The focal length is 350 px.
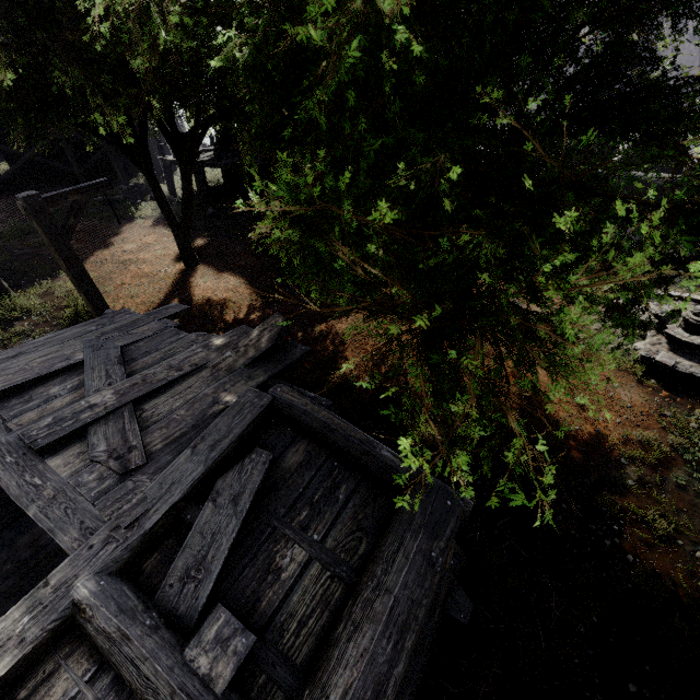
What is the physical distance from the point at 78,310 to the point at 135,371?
8.87 metres

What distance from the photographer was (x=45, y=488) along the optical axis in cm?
338

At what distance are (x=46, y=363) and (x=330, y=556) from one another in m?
4.85

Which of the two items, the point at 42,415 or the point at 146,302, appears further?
the point at 146,302

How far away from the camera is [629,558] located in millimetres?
5914

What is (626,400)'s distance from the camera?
27.7 feet

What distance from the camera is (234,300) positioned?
39.9ft

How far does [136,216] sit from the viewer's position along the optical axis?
18.0m

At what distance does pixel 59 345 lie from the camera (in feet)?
18.4

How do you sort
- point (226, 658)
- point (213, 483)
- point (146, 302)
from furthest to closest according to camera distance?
point (146, 302) > point (213, 483) > point (226, 658)

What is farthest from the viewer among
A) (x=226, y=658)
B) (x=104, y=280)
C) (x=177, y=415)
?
(x=104, y=280)

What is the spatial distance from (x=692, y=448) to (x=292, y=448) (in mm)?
8626

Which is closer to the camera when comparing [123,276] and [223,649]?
[223,649]

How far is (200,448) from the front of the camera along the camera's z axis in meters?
3.54

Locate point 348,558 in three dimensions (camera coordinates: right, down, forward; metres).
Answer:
(-0.01, 1.86, 3.12)

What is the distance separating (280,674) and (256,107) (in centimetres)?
788

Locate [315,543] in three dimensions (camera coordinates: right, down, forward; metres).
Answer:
(-0.31, 1.75, 3.17)

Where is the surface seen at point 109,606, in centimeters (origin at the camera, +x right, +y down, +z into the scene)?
(-178, 190, 259)

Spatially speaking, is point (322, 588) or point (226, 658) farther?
point (322, 588)

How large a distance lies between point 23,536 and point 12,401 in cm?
358

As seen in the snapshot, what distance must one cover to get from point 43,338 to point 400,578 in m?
6.59

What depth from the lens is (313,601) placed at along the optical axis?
289 cm

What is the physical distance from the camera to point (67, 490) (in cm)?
334
